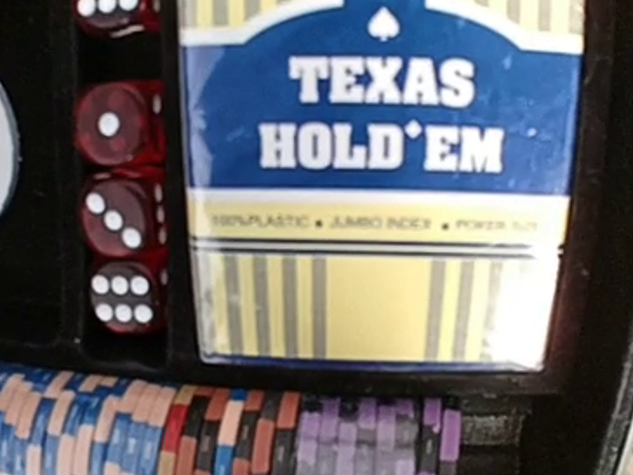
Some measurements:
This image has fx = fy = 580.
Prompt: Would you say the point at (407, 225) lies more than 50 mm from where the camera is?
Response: Yes

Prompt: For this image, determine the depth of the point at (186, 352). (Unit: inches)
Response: 4.3 in

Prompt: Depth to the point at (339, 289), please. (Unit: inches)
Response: 4.0 in

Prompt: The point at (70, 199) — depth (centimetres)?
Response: 11.0 cm

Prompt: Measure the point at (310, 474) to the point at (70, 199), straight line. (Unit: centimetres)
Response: 7.0 cm

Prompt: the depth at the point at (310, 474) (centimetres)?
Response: 9.6 cm

